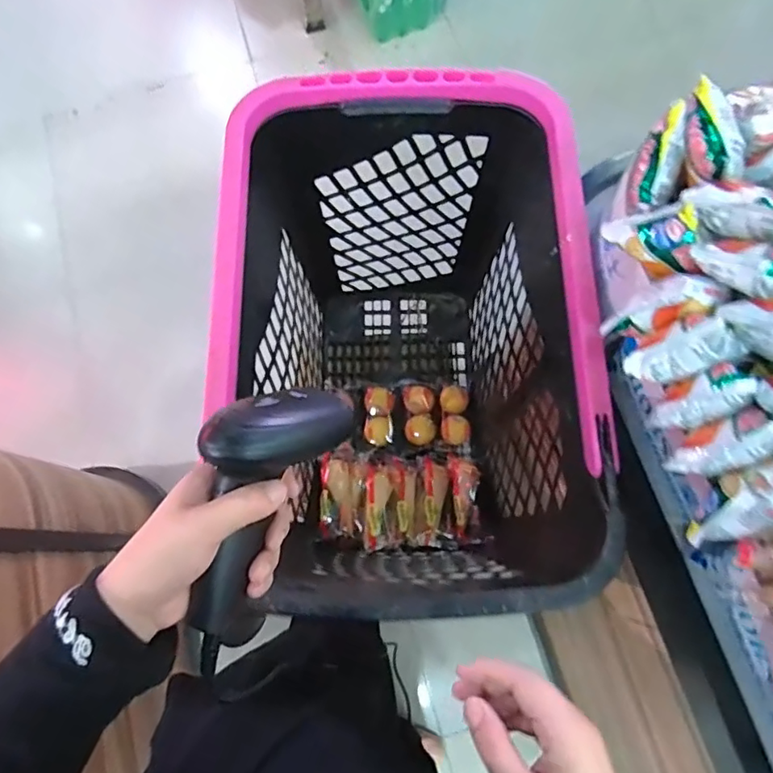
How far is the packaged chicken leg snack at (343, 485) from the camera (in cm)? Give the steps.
Edges: (347, 443), (339, 537)
Actual span ≈ 14.6 cm
Span in the image = √((347 − 339)² + (537 − 443)²) = 94 px
Focal length ≈ 550 px
Depth = focal length × actual span ÷ span in the image = 550 × 14.6 ÷ 94 = 85.4 cm
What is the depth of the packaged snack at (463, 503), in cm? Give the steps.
Edges: (456, 457), (464, 539)
Actual span ≈ 13.0 cm
Span in the image = √((464 − 456)² + (539 − 457)²) = 82 px
Depth = focal length × actual span ÷ span in the image = 550 × 13.0 ÷ 82 = 87.2 cm
